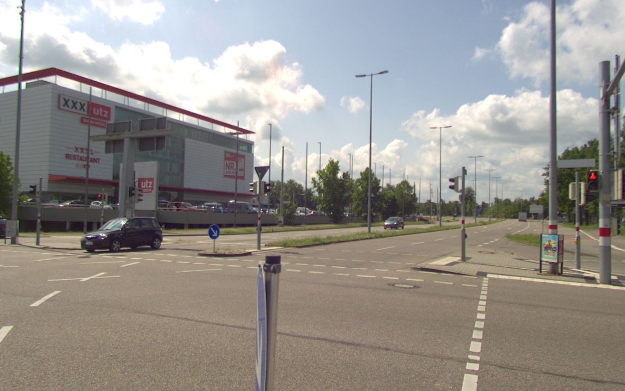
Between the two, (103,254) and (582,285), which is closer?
(582,285)

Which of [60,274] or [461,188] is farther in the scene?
[461,188]

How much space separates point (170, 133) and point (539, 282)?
17.8 metres

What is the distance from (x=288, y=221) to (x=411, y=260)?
42903 mm

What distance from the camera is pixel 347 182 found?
73.9m

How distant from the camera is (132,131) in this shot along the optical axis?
23.8 metres

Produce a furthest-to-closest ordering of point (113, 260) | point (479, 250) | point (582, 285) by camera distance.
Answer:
point (479, 250)
point (113, 260)
point (582, 285)

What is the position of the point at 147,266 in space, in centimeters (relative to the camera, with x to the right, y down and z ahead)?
(-499, 208, 1334)

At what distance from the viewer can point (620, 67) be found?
11344mm

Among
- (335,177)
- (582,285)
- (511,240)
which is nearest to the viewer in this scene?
(582,285)

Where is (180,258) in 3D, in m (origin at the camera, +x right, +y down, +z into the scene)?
(-4.90, 2.26, 16.45)

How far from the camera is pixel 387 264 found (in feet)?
51.7

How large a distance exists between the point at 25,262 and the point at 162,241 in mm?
8238

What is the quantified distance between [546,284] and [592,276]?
348 centimetres

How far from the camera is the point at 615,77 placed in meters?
11.9

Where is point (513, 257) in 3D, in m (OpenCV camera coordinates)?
(8.65, 2.60, 19.93)

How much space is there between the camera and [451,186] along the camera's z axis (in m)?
17.6

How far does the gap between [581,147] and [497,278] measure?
3227 inches

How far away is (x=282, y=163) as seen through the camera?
55.7 m

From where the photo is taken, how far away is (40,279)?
10.1 metres

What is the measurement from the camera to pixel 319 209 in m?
72.6

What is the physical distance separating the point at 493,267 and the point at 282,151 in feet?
139

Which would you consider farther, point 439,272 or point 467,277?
point 439,272
